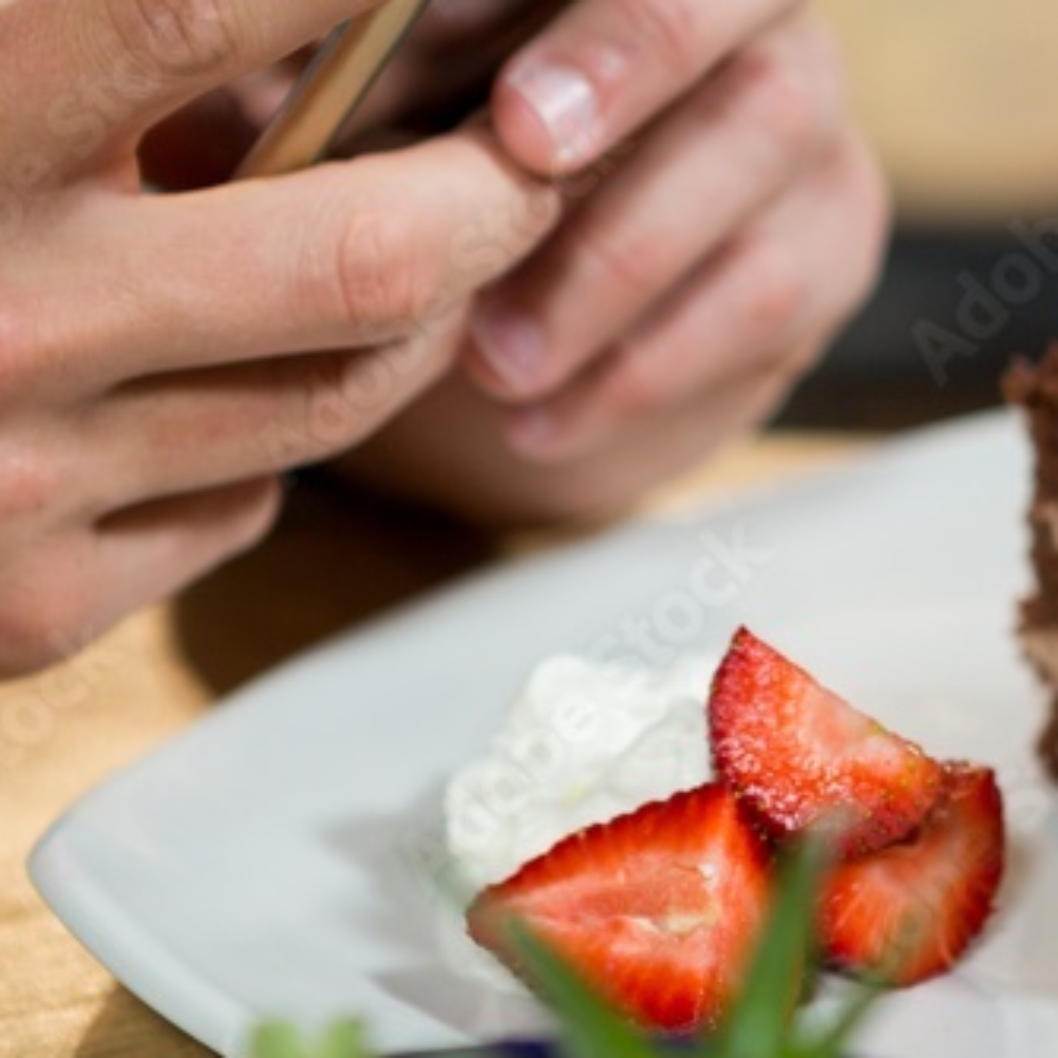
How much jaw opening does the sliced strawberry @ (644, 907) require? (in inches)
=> 1.0 in
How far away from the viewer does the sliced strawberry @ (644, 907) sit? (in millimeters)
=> 530 mm
